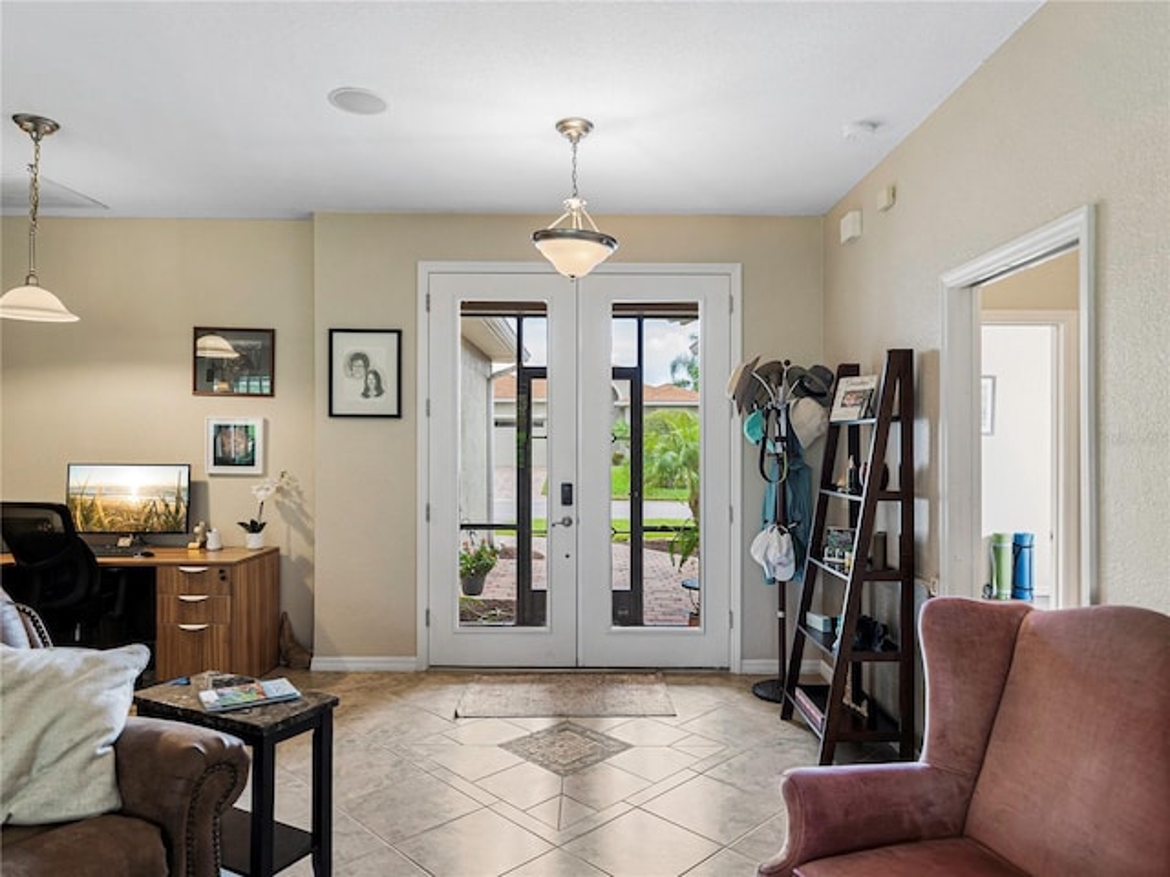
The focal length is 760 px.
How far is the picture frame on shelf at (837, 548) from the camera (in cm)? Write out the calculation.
Endpoints: (840, 527), (840, 570)
True size ≈ 20.3 cm
Size in the image = 570 − 527 = 43 px
Depth = focal length × true size ÷ size in the image = 760 × 20.3 ÷ 43 = 358.8 cm
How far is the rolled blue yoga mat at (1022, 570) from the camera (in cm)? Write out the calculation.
Endpoints: (1023, 532), (1023, 600)
True size ≈ 31.3 cm
Size in the image = 600 − 532 = 68 px
Depth = focal length × true size ÷ size in the image = 760 × 31.3 ÷ 68 = 349.8 cm
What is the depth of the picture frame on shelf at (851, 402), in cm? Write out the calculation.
Endpoints: (829, 420), (878, 377)
True size ≈ 29.7 cm
Size in the image = √((878 − 829)² + (420 − 377)²) = 65 px
Depth = focal length × true size ÷ size in the image = 760 × 29.7 ÷ 65 = 347.3 cm
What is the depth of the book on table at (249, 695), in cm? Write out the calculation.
Endpoints: (201, 703), (295, 687)
True size ≈ 27.6 cm
Size in the image = √((295 − 201)² + (703 − 687)²) = 95 px
Depth = focal length × true size ÷ size in the image = 760 × 27.6 ÷ 95 = 220.8 cm
